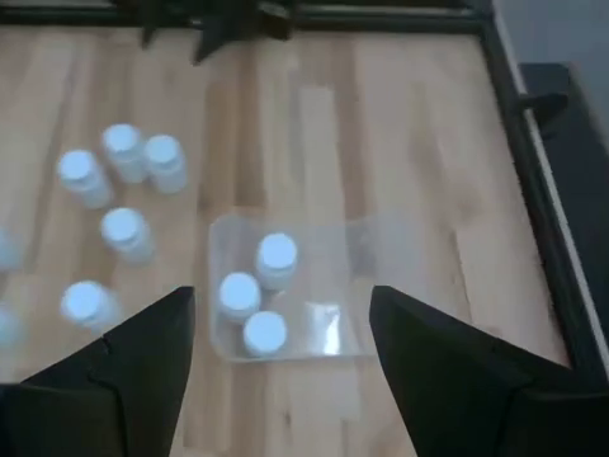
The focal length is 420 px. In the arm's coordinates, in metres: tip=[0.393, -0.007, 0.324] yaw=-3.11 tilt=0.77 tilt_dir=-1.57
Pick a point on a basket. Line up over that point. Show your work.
Basket: pixel (315, 333)
Going straight down, the gripper lands at: (241, 385)
Offset right in the image: about 0.078 m
Offset up in the image: about 0.053 m
Image right, in the arm's axes = (cos(yaw), sin(yaw)) = (cos(-3.11), sin(-3.11)) = (-1.000, -0.032)
Image up, in the arm's axes = (-sin(yaw), cos(yaw)) = (0.032, -1.000)
Move = offset right * image right + offset up * image up = 0.078 * (-1.000, -0.032) + 0.053 * (0.032, -1.000) = (-0.076, -0.055) m
Target = tip + move = (0.393, -0.007) + (-0.076, -0.055) = (0.317, -0.062) m
Length of the move = sqrt((-0.076)^2 + (-0.055)^2) = 0.094 m
Lined up before the move (within 0.02 m)? 0.094 >= 0.02, so no
